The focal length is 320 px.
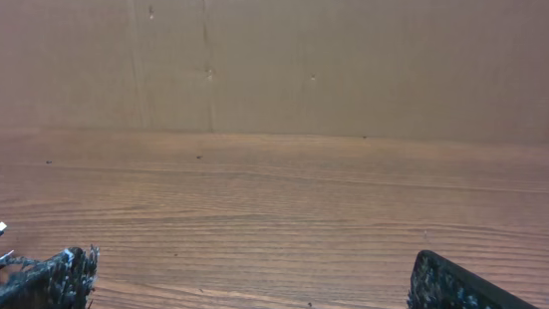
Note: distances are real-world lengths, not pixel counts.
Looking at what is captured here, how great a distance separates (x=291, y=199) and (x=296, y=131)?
0.747 feet

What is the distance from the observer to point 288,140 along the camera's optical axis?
0.599 m

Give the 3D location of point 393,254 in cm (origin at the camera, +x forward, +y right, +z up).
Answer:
(34.7, 12.4, -10.5)

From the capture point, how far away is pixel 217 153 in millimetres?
559

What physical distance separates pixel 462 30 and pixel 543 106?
8.04 inches

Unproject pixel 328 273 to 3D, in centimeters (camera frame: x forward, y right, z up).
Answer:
(32.6, 5.3, -11.8)

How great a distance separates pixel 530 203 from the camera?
0.421 meters

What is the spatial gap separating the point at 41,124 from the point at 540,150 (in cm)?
95.2

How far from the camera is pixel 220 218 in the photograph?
1.313ft

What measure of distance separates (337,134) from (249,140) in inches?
6.66

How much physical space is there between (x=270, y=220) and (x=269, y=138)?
9.46 inches

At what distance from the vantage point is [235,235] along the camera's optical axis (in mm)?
375

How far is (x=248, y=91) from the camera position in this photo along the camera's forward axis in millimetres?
608

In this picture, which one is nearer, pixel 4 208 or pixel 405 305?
pixel 405 305

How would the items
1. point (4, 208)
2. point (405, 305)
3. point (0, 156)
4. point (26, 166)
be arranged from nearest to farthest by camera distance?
1. point (405, 305)
2. point (4, 208)
3. point (26, 166)
4. point (0, 156)

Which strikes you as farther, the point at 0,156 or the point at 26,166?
the point at 0,156

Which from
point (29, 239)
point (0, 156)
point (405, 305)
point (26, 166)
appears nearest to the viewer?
point (405, 305)

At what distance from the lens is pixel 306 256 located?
0.344m

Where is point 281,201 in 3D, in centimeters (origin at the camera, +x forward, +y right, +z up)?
(43.1, 0.9, -6.2)

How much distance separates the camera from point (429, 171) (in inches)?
19.39

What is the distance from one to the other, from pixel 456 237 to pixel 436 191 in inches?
3.53

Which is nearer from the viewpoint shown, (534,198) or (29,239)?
(29,239)

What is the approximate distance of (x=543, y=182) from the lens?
18.14 inches
